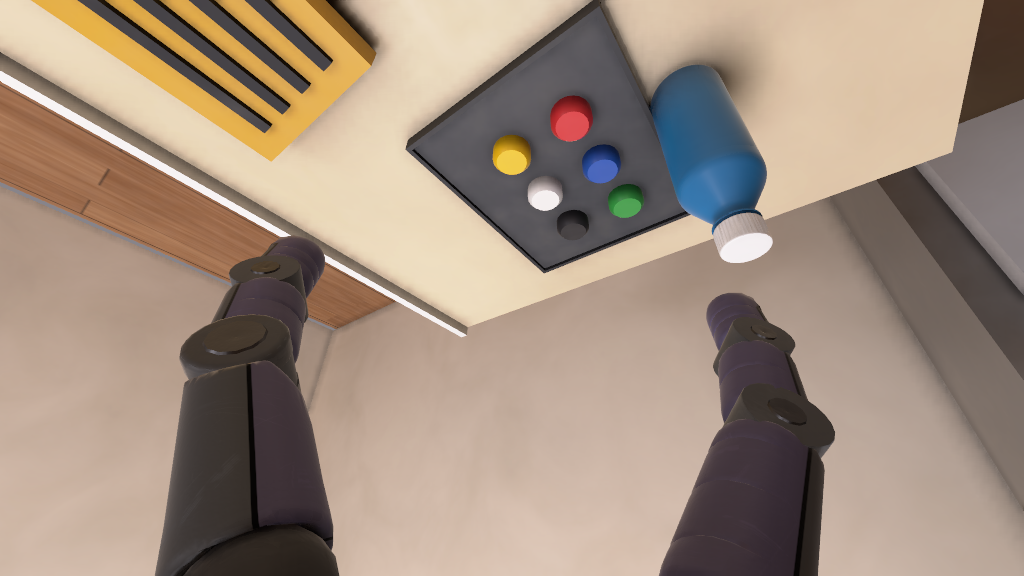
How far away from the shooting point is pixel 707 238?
0.46 meters

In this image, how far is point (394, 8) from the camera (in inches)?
10.71

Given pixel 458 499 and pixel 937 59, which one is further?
pixel 458 499

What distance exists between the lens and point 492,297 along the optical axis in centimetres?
57.6

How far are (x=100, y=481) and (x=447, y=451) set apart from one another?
4.276 feet

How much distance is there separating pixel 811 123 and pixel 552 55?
0.23 meters

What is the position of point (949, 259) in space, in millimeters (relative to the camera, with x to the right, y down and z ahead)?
(657, -43, 594)

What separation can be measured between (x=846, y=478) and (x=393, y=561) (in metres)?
1.33

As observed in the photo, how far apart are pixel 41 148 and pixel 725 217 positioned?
212.2 centimetres

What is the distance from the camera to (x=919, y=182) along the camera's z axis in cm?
66.3

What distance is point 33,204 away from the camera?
1.56m

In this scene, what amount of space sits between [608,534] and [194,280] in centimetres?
212.4

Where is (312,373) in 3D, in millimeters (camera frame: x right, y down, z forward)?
(-1138, 488, 2254)

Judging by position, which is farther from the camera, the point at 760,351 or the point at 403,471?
the point at 403,471

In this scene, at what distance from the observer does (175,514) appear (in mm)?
54

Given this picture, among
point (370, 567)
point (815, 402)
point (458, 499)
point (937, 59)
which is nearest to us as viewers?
point (937, 59)

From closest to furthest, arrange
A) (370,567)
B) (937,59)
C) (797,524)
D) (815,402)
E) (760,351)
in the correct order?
(797,524)
(760,351)
(937,59)
(815,402)
(370,567)

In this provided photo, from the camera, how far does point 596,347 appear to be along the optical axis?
1264 millimetres

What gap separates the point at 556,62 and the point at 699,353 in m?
0.97

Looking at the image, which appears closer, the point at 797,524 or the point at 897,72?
the point at 797,524

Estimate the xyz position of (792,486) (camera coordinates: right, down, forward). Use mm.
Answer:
(48, 34, 67)

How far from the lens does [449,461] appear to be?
140.9 cm

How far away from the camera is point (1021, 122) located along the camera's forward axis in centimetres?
58.2
